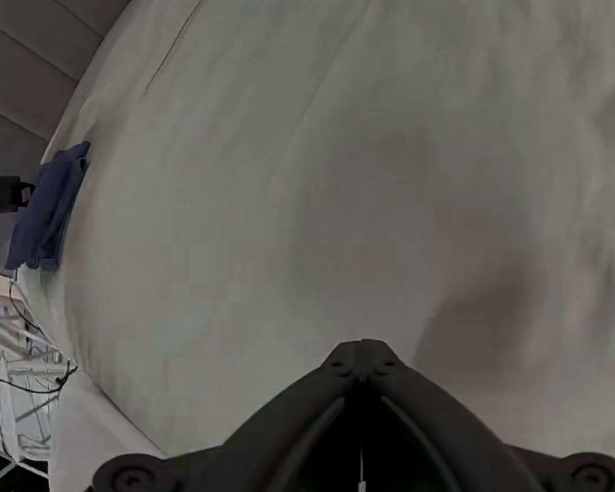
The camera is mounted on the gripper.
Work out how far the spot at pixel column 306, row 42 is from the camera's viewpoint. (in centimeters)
about 21.0 cm
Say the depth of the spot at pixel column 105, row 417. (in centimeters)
about 24.8 cm
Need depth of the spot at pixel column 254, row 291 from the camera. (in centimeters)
about 18.5 cm
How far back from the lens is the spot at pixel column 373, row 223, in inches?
about 6.1 in
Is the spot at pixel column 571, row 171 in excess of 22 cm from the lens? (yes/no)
no
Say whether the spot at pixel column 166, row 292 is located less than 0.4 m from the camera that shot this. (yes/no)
yes
